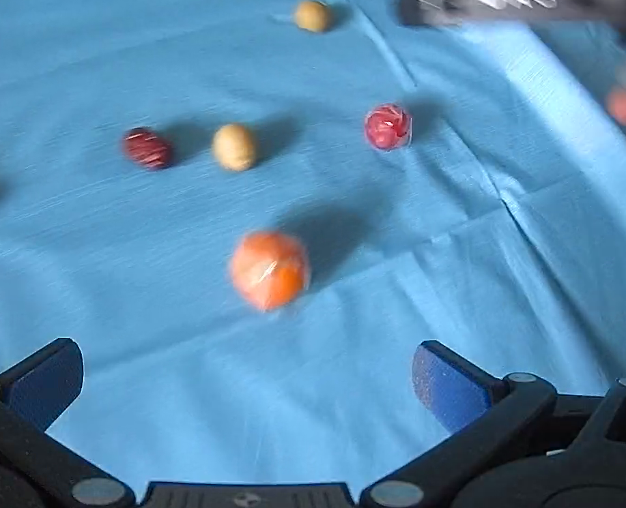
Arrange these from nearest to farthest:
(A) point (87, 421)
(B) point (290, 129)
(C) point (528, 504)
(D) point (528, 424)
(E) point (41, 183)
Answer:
(C) point (528, 504) < (D) point (528, 424) < (A) point (87, 421) < (E) point (41, 183) < (B) point (290, 129)

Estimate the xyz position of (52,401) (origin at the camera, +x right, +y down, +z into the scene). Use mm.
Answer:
(-63, 38, 110)

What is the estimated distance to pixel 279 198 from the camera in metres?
0.295

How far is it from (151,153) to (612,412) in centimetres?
26.1

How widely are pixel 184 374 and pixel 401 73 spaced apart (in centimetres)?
26.7

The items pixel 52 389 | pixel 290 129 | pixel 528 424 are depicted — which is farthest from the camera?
pixel 290 129

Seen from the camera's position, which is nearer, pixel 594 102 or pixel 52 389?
pixel 52 389

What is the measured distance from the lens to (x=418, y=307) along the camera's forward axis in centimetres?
27.8

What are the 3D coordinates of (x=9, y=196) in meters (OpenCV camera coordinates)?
(-0.179, -0.033, 0.261)

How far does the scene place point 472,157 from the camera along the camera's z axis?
0.339m

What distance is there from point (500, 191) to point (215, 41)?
230 millimetres

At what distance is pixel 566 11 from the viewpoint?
136 mm

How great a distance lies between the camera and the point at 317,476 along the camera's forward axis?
0.227m

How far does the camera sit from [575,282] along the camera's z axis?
0.305 metres

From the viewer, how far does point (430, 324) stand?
27.4 centimetres

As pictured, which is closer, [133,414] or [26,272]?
[133,414]

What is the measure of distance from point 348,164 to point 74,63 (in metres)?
0.207

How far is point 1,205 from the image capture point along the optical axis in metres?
0.258

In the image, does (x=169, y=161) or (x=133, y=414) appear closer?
(x=133, y=414)

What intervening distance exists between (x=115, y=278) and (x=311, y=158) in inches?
5.50

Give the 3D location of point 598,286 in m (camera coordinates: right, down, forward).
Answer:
(0.196, 0.024, 0.308)

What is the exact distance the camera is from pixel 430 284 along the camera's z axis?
0.286 metres

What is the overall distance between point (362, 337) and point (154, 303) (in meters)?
0.109
